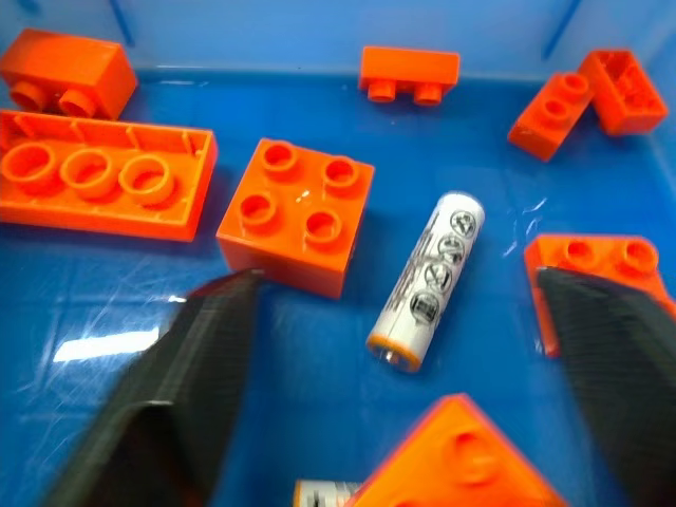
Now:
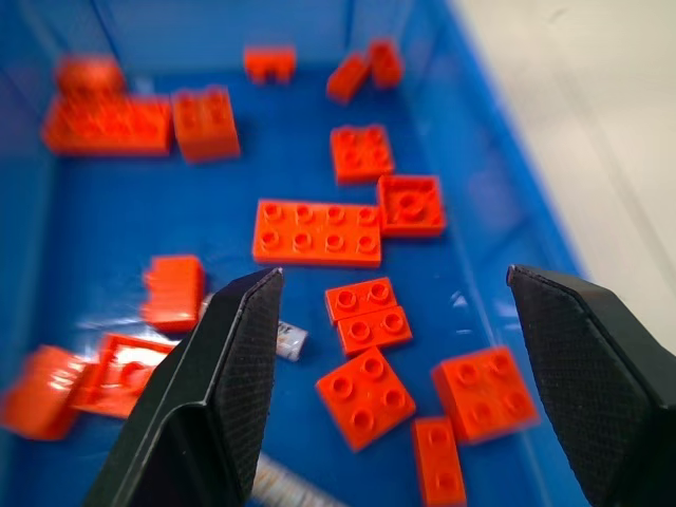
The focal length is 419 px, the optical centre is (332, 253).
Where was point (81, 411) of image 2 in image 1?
out of view
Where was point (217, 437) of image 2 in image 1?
on the gripper
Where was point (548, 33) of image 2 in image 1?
out of view
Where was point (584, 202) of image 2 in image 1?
out of view
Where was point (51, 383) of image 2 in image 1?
out of view
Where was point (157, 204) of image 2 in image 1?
hidden
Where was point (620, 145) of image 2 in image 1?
out of view
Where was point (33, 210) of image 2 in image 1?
out of view
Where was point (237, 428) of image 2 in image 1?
on the gripper
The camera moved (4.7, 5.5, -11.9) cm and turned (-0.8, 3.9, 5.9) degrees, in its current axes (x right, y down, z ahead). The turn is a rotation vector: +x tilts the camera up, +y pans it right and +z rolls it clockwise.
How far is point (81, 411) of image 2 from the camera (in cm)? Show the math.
In image 1: out of view, so can't triangulate
Depth by eye ≈ 15.7 cm
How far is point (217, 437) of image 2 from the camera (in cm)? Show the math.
In image 1: it moves with the camera, so can't triangulate
Depth by eye ≈ 6.0 cm
